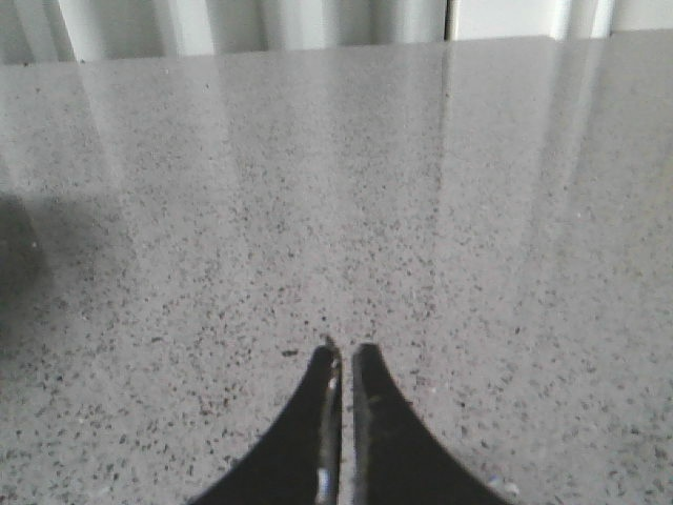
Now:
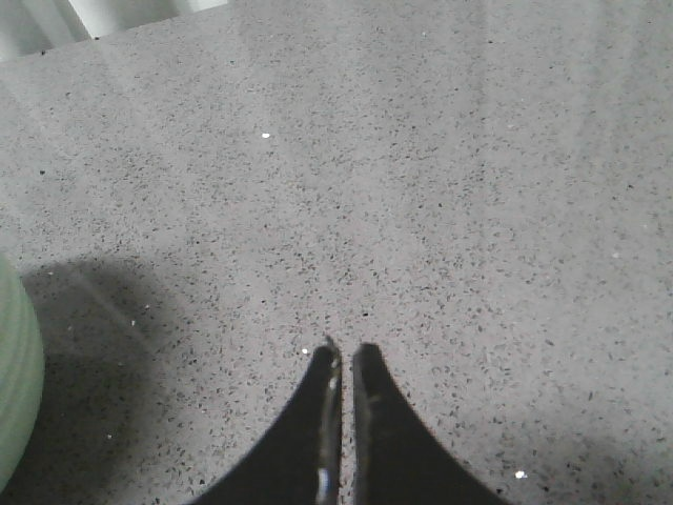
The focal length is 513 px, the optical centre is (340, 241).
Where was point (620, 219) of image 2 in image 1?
[555, 208]
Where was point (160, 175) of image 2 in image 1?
[108, 146]
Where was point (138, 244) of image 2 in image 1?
[64, 189]
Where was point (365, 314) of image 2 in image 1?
[291, 254]
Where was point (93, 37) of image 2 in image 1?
[78, 59]
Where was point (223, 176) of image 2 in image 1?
[172, 152]
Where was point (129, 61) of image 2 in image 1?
[108, 76]
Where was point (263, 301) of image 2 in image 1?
[185, 239]
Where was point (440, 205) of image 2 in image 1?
[383, 187]
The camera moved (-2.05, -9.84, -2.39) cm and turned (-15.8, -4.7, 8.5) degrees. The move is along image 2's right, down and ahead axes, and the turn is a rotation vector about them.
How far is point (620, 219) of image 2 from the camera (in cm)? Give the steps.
Same point in image 1: (555, 208)
Lens distortion: small
Without the rotation = (555, 208) rotated by (15.8, 4.7, -8.5) degrees = (604, 16)
Parallax in y = 16 - 219 = -203 px
Pixels from centre = 16 - 241 = -225 px
Depth = (focal length * move down - pixels from centre * move ahead) / parallax = (513 * (-9.84) - (-225) * (-2.39)) / (-203) = (-5047.92 - 537.75) / (-203) = -5585.67 / (-203) = 27.5 cm
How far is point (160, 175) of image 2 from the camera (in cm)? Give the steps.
Same point in image 1: (108, 146)
Lens distortion: small
Without the rotation = (108, 146) rotated by (15.8, 4.7, -8.5) degrees = (117, 30)
Parallax in y = 30 - 175 = -145 px
Pixels from centre = 30 - 241 = -211 px
Depth = (focal length * move down - pixels from centre * move ahead) / parallax = (513 * (-9.84) - (-211) * (-2.39)) / (-145) = (-5047.92 - 504.29) / (-145) = -5552.21 / (-145) = 38.3 cm
